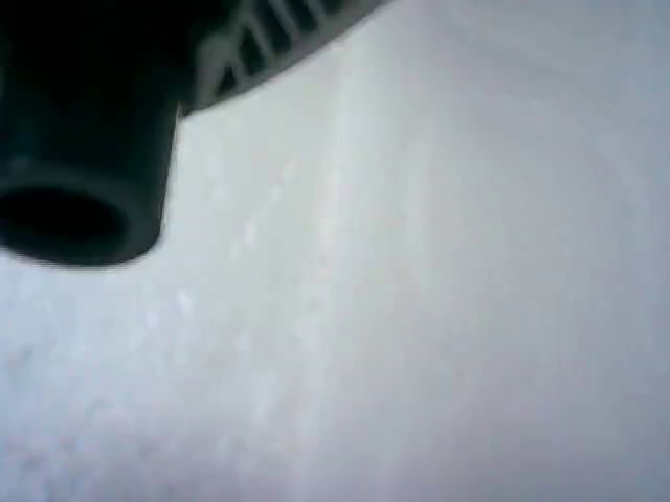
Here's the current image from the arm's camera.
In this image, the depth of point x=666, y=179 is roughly 190 mm.
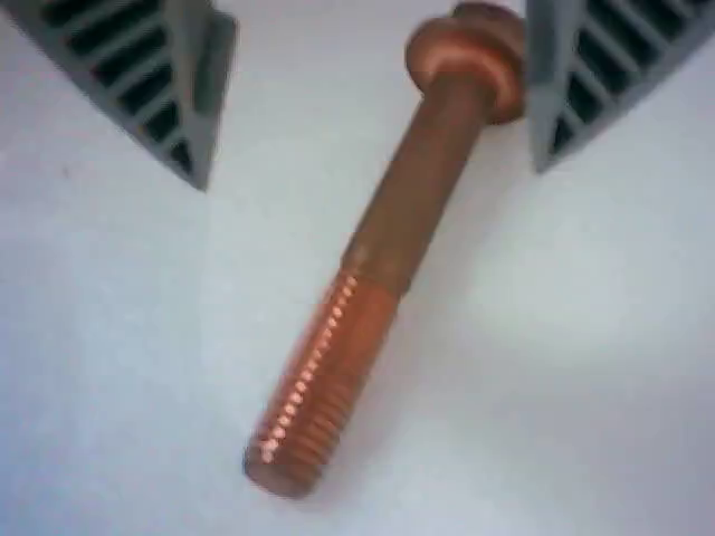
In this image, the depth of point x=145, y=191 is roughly 137 mm.
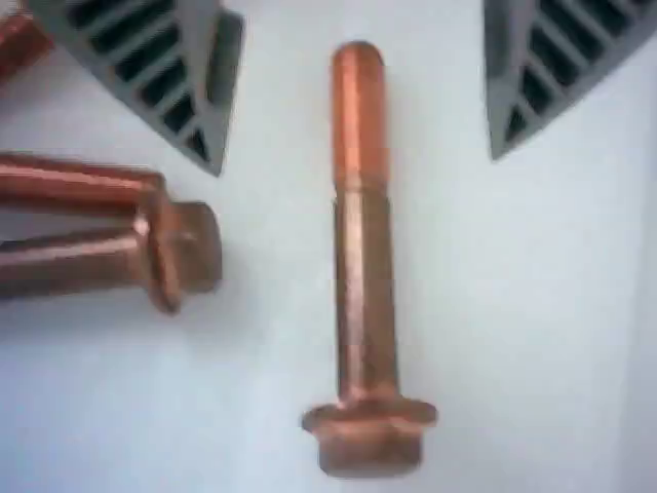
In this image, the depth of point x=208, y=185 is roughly 166 mm.
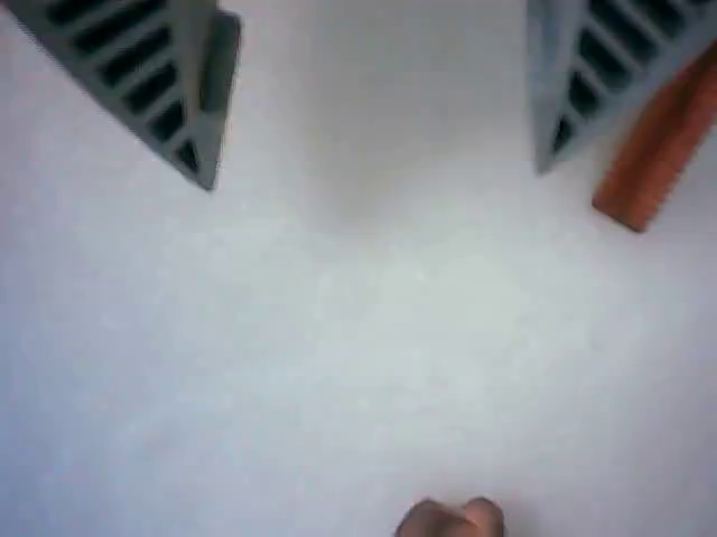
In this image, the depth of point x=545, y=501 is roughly 161 mm.
